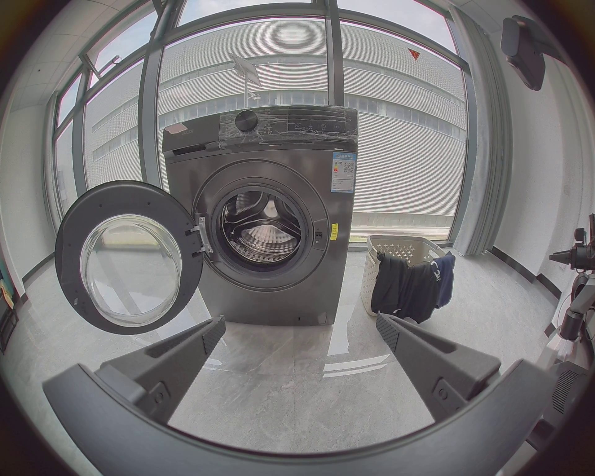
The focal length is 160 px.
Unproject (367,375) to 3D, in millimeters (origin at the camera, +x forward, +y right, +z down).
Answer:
(461, 265, 519)

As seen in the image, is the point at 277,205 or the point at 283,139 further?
the point at 277,205

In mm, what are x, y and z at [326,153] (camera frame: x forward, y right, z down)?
(392, 78, -222)

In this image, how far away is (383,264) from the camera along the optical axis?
1.852ft

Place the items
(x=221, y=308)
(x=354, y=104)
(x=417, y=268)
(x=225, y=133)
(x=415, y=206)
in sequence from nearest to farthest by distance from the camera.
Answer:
1. (x=225, y=133)
2. (x=417, y=268)
3. (x=221, y=308)
4. (x=354, y=104)
5. (x=415, y=206)

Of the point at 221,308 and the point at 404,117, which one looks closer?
the point at 221,308

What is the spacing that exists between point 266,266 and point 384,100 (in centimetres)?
142.6

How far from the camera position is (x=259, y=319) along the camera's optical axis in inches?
26.29

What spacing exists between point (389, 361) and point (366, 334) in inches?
6.25

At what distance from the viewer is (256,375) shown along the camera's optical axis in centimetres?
47.8

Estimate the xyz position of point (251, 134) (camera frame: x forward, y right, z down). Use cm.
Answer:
(36.5, -11.7, -26.6)

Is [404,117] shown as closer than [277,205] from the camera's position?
No

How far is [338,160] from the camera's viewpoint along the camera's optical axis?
0.399m

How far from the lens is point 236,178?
426 millimetres

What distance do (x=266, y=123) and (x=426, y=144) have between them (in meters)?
1.471

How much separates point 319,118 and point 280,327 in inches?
31.82

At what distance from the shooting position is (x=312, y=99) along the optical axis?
2.956 feet

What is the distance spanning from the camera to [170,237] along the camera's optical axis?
15.30 inches

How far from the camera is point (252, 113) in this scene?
34.0 cm

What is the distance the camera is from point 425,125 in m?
0.960

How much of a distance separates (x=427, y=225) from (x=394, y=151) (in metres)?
0.832

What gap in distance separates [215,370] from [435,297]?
949mm

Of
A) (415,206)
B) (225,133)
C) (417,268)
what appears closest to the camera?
(225,133)
